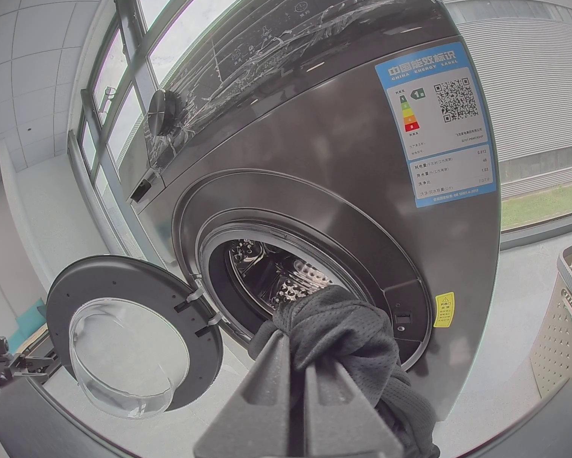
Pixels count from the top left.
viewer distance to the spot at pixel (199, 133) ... 20.1 cm
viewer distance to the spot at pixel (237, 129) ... 17.9 cm
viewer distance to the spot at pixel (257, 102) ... 15.6 cm
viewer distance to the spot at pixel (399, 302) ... 19.3 cm
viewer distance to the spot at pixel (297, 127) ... 15.5 cm
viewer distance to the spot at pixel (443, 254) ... 14.4 cm
